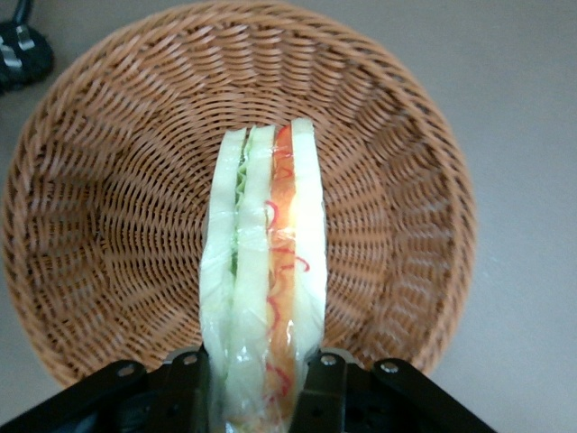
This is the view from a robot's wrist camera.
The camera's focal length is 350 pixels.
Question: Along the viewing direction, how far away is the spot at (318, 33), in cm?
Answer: 19.9

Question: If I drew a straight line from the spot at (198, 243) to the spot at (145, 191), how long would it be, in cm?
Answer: 5.2

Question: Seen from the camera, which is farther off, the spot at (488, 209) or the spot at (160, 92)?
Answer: spot at (488, 209)

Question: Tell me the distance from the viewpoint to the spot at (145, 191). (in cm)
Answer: 24.8

